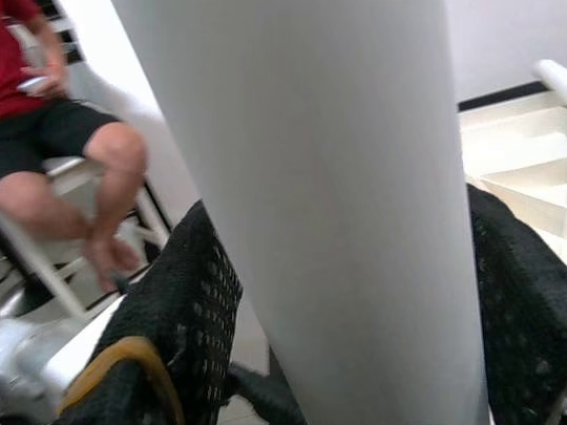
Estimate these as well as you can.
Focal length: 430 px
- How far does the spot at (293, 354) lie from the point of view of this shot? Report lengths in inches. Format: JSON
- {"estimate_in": 2.6}
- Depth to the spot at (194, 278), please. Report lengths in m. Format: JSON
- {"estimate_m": 0.067}
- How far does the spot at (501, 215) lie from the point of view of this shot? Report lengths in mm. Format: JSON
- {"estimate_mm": 70}
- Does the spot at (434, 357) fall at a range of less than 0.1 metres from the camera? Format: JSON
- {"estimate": true}
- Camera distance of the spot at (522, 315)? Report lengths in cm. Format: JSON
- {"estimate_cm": 5.9}
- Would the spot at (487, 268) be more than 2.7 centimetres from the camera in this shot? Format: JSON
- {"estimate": true}
